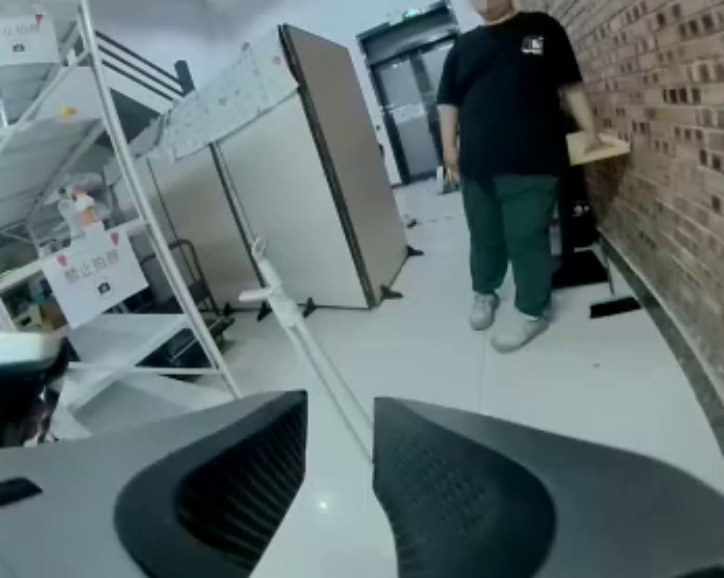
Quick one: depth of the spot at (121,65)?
292.6 cm.
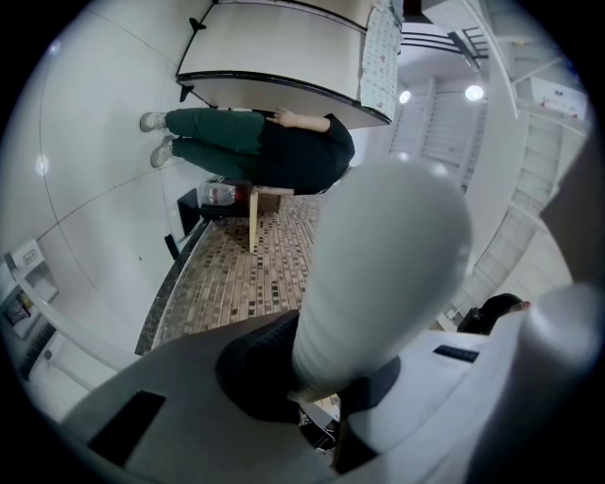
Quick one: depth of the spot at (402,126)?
419.6 cm.
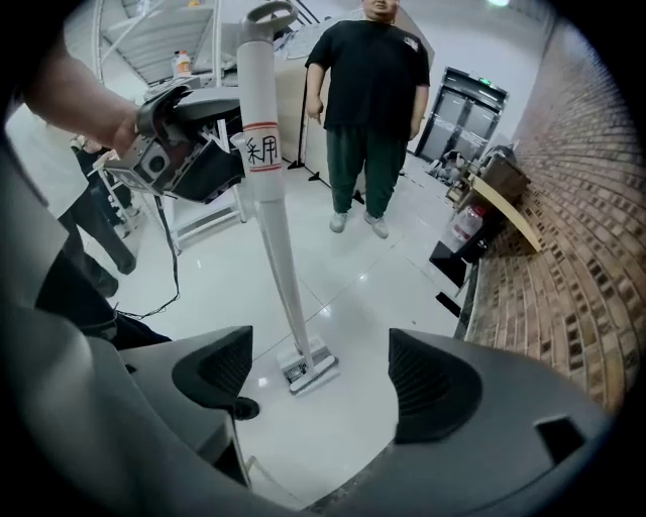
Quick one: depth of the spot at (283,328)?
72.1 cm.
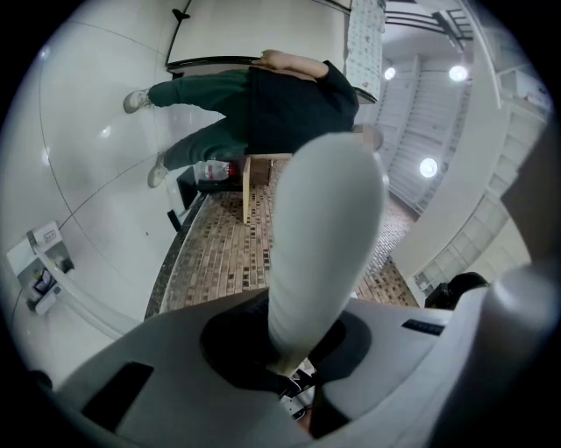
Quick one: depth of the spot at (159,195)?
80.9 cm.
